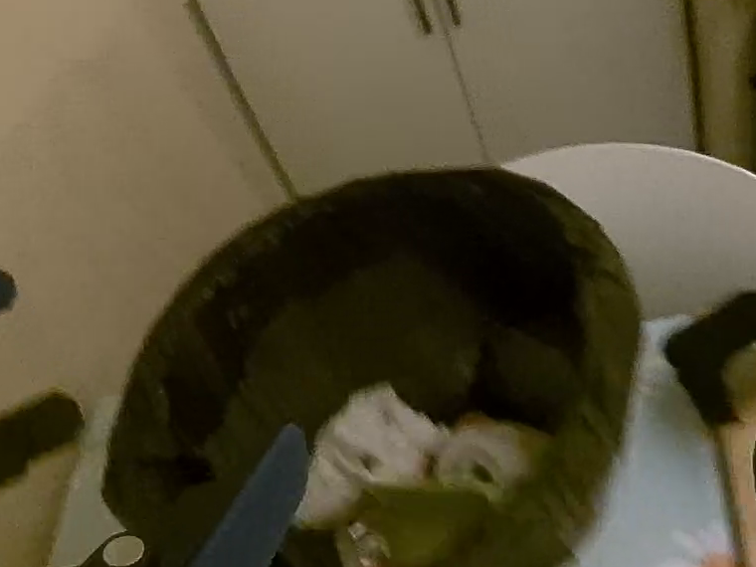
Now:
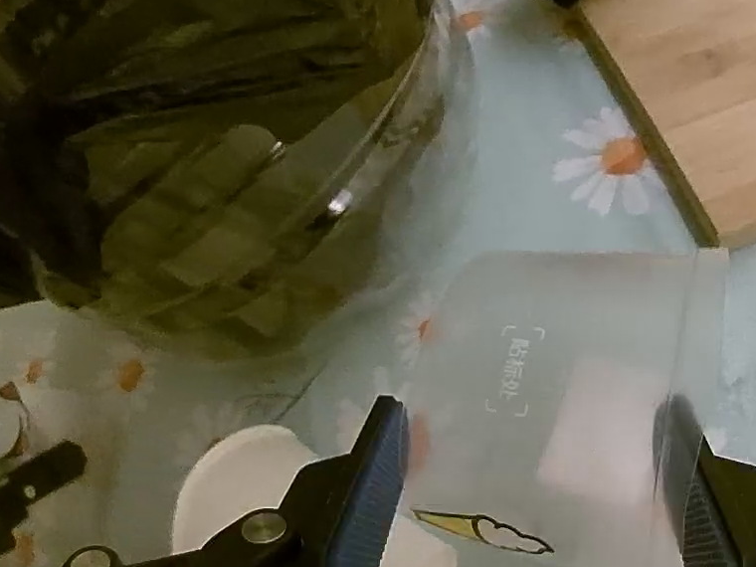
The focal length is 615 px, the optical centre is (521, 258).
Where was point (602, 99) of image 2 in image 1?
[717, 512]
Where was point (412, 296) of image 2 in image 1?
out of view
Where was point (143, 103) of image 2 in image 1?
out of view
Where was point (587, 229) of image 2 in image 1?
out of view
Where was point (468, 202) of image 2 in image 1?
out of view
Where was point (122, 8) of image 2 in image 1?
out of view
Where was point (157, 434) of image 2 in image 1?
out of view
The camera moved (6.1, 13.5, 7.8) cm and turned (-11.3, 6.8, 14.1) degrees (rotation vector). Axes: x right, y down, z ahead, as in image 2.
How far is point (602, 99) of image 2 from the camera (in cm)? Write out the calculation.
Match in image 1: (717, 512)
Lens distortion: too large to triangulate
Estimated depth ~ 29.8 cm
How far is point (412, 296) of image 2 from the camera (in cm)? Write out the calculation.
Match in image 1: out of view, so can't triangulate
Estimated depth ~ 27.5 cm
